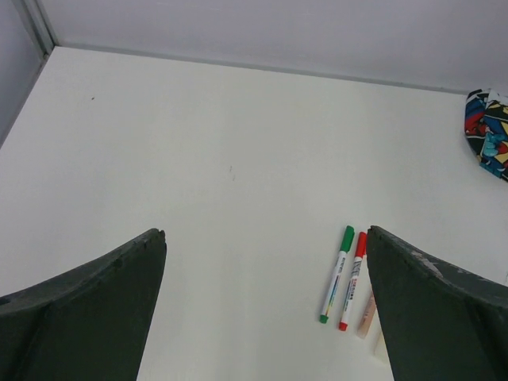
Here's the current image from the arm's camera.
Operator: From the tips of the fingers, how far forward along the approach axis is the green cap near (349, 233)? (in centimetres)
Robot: 17.9 cm
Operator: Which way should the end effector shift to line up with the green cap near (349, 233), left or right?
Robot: right
